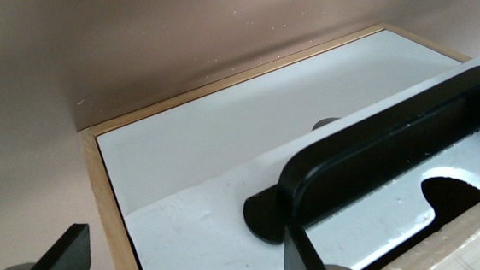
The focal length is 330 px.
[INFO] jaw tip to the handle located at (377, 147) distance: 5 in.
